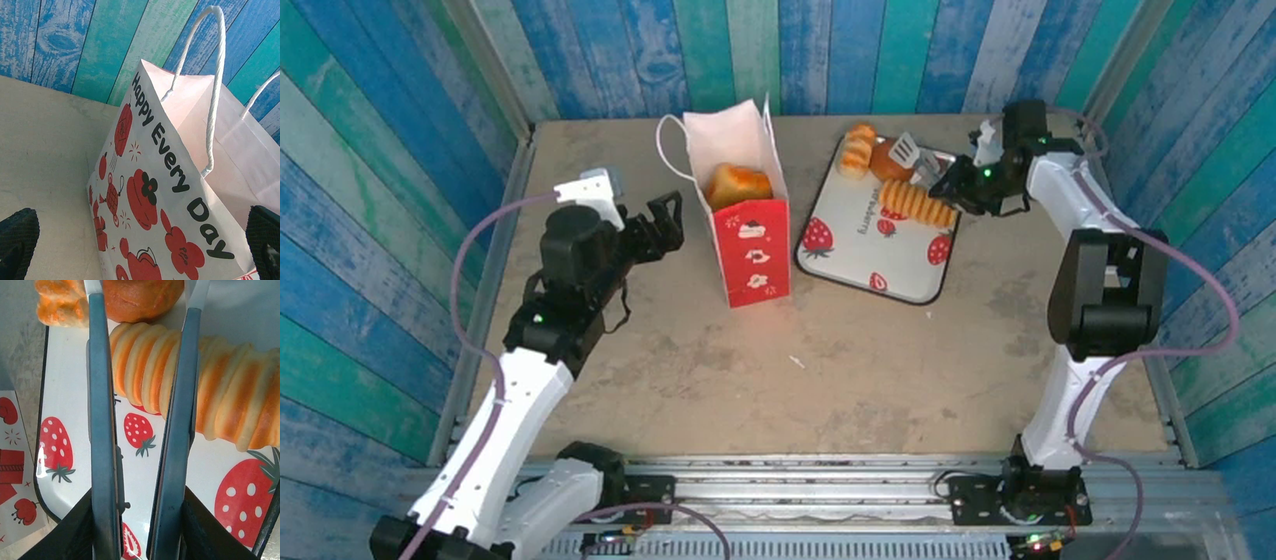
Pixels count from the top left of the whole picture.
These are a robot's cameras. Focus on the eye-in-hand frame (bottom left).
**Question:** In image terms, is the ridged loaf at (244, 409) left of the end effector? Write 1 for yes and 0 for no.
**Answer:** 0

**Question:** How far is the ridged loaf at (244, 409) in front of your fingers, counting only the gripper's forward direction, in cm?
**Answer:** Estimated 4.8 centimetres.

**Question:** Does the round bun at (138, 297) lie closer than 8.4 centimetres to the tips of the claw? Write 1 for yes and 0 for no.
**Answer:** 0

